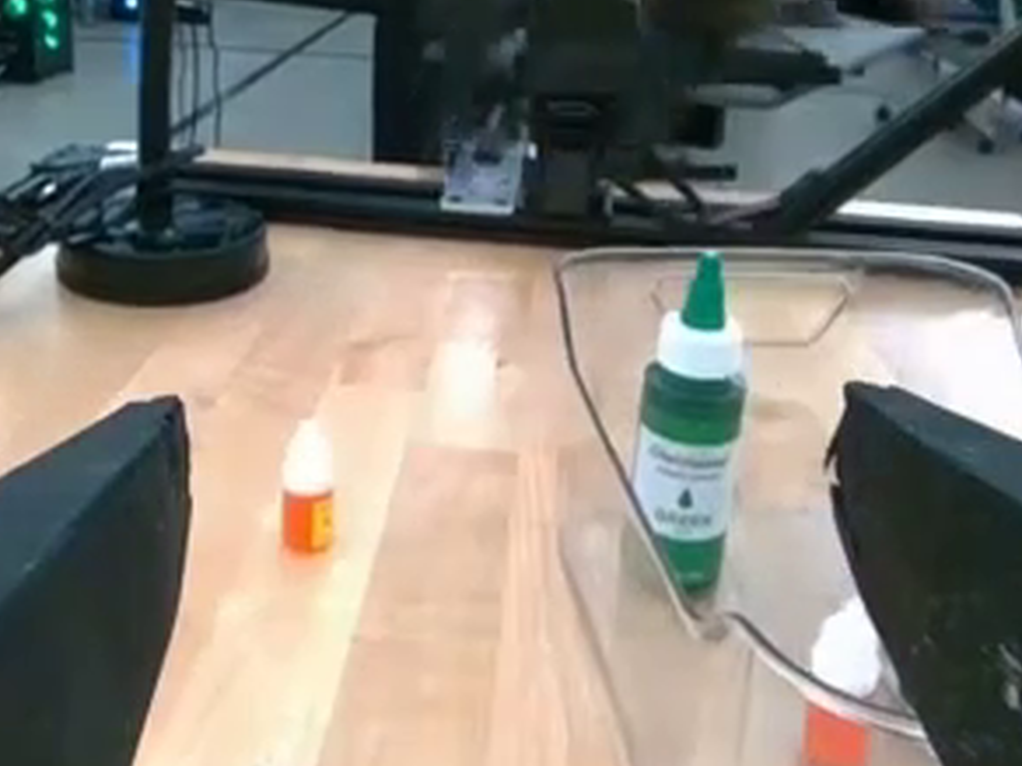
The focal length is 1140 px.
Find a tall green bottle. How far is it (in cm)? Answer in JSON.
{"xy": [691, 438], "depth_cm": 39.2}
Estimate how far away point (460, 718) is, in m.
0.346
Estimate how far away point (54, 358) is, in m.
0.573
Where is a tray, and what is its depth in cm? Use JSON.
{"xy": [782, 533], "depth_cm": 45.1}
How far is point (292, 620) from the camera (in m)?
0.386
